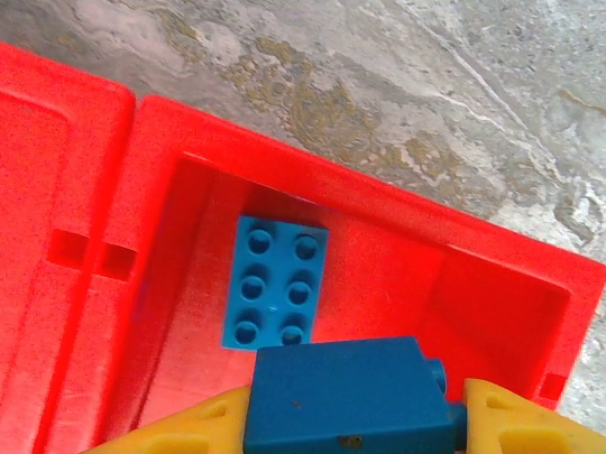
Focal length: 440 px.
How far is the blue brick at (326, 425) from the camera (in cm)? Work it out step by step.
Real size ~ 3.7 cm
Opposite edges: (246, 425), (465, 425)
Apparent size = 465 - 246 = 219 px
Distance from the camera = focal length * real size / apparent size = 440 * 3.7 / 219 = 7.4 cm
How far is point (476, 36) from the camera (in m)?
0.176
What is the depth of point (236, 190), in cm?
16.5
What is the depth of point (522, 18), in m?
0.178
